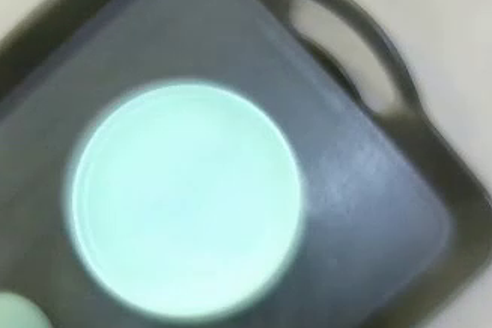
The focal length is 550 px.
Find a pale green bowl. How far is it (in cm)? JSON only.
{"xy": [184, 200], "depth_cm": 27.6}
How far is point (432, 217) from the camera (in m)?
0.29
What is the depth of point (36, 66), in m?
0.33
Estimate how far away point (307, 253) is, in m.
0.30
